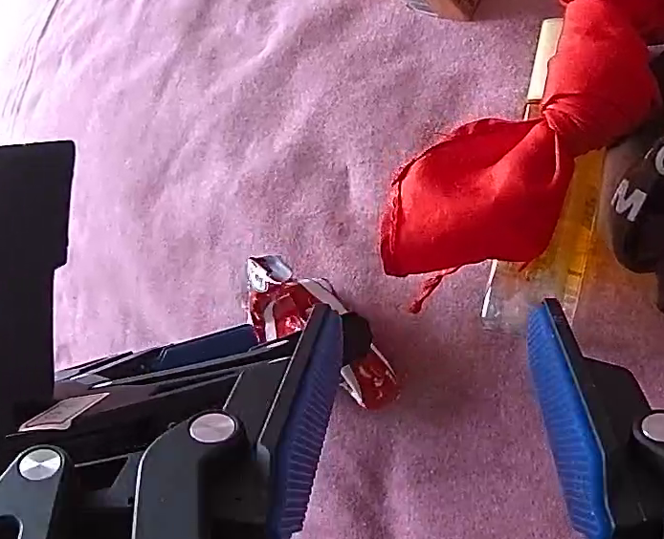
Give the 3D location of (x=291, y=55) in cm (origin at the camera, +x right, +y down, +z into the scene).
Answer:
(-2.4, -11.5, 30.6)

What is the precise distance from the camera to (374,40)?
0.28 metres

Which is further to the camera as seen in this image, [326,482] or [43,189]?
[326,482]

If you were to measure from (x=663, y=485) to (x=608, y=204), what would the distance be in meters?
0.13

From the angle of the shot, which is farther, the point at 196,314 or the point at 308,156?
the point at 196,314

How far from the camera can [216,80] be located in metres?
0.34

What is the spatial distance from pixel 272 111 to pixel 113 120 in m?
0.17

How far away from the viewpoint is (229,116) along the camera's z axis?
1.086 ft

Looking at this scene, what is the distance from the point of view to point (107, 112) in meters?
0.42

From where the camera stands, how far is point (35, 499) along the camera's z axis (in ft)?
0.24

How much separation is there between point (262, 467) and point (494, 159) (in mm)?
126

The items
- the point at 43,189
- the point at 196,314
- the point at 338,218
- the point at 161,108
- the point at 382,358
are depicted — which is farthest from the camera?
the point at 161,108

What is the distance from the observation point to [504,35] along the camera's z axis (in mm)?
232

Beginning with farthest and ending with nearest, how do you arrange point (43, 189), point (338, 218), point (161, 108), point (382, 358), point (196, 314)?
point (161, 108) → point (196, 314) → point (338, 218) → point (382, 358) → point (43, 189)

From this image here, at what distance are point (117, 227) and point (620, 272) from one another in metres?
0.33

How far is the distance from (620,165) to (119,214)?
1.083 ft

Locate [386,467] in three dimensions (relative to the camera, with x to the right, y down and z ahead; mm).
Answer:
(22, 91, 256)

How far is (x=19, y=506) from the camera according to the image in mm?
72

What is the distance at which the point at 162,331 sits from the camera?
35.8 cm

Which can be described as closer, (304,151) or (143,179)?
(304,151)

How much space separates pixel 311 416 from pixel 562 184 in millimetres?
104

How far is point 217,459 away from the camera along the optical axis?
82 mm

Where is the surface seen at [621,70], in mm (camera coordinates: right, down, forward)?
(86, -58, 152)
